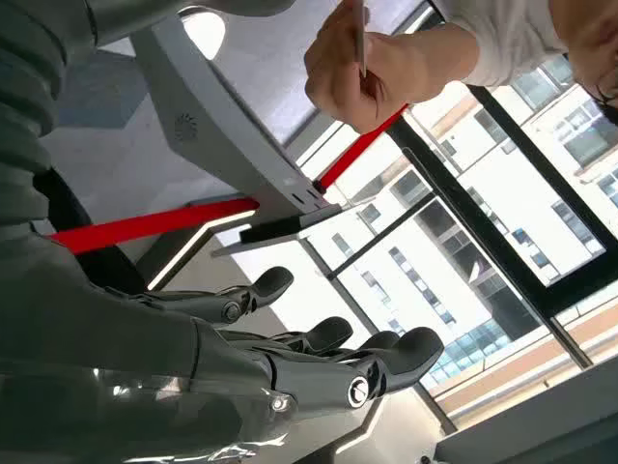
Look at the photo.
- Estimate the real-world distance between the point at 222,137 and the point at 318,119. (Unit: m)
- 2.163 metres
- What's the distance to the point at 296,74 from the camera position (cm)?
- 255.0 centimetres
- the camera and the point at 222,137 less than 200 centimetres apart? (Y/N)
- Y
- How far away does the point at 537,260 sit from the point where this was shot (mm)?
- 3040 millimetres
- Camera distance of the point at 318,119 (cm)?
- 327.9 centimetres
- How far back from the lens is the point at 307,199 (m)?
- 1.224 metres
